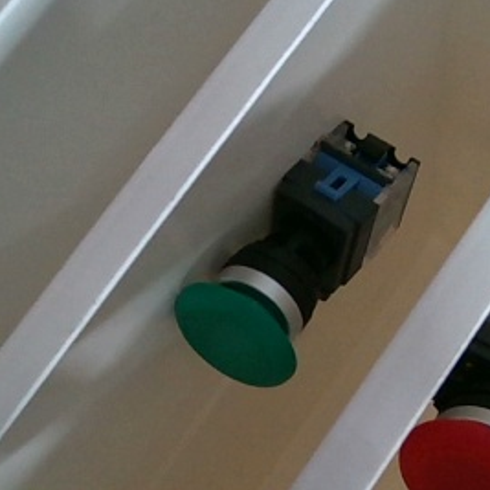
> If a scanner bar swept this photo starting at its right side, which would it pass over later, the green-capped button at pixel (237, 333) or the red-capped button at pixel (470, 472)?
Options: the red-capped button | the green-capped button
the green-capped button
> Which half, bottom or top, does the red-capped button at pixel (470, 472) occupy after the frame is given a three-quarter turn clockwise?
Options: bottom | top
top
